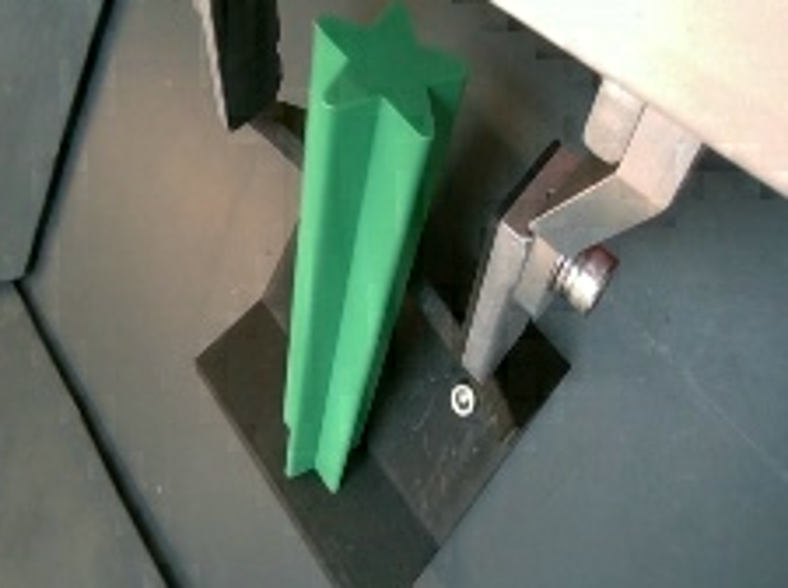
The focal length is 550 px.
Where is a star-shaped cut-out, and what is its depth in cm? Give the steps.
Pixel: (383, 61)
Opposite edges: (331, 44), (455, 83)
Size in the image = √((455 − 331)² + (83 − 44)²) = 130 px
Physical size ≈ 2.7 cm
Depth = focal length × physical size ÷ size in the image = 550 × 2.7 ÷ 130 = 11.4 cm
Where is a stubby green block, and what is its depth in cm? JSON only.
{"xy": [383, 103], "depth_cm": 11.3}
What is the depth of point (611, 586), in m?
0.20
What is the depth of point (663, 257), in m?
0.18
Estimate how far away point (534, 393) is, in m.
0.17
